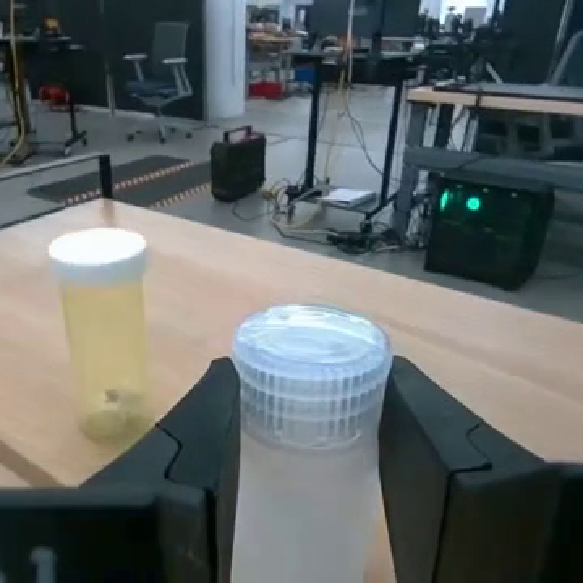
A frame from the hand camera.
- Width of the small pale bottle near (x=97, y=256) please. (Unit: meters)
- 0.022 m
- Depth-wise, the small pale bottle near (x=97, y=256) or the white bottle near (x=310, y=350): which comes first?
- the white bottle
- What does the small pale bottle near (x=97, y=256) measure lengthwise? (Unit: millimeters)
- 66 mm
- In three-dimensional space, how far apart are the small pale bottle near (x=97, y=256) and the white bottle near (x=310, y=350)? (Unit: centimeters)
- 7.1 cm
